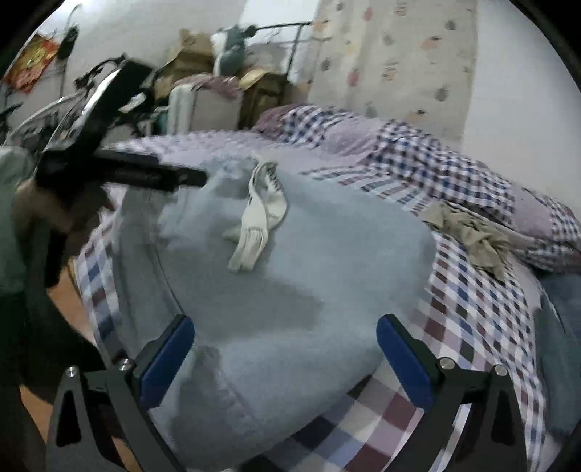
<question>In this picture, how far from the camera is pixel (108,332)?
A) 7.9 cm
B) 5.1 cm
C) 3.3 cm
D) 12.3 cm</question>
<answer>D</answer>
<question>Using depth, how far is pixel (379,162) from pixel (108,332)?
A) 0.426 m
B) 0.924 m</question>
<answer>B</answer>
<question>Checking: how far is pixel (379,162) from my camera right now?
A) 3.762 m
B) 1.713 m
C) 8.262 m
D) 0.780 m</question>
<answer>D</answer>
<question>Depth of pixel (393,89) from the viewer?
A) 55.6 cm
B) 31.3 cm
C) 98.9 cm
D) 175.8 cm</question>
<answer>C</answer>
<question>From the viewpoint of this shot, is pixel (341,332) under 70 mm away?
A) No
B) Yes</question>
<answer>A</answer>
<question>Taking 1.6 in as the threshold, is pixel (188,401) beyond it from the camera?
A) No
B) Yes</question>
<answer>B</answer>
